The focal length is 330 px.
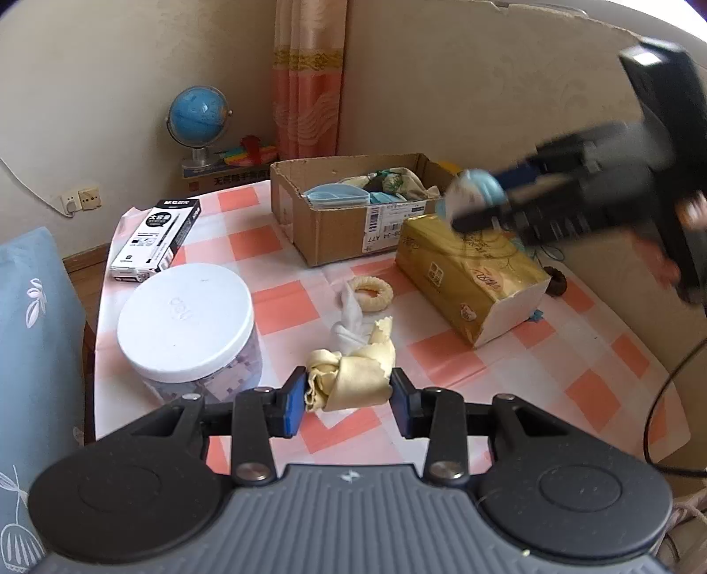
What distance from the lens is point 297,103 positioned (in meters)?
0.786

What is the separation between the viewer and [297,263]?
0.349m

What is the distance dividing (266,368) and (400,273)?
175 mm

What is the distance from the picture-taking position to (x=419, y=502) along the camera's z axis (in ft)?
0.168

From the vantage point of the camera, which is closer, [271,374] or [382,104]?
[271,374]

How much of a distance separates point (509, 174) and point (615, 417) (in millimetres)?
250

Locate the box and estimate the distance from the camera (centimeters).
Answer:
(335, 220), 30.8 centimeters

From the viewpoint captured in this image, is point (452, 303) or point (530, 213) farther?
point (452, 303)

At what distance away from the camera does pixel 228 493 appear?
0.175 feet

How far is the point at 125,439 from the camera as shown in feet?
0.200

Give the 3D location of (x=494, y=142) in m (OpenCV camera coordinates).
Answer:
(0.239, -0.256, 0.466)

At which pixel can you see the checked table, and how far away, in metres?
(283, 304), 0.305 metres

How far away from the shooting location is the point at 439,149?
0.584m

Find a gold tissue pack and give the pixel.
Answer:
(473, 282)

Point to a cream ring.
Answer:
(371,293)

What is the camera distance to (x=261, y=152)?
3.419 feet

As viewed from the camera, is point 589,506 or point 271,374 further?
point 271,374

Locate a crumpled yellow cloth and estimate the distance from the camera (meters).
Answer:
(348, 375), 0.134 meters

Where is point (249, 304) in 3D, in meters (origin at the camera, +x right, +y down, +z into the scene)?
(-0.065, 0.005, 0.208)

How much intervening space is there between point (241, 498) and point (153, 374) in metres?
0.149

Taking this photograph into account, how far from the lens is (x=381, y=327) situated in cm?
16.7

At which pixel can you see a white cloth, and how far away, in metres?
(348, 318), 0.244 metres

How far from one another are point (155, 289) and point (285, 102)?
84.5 centimetres
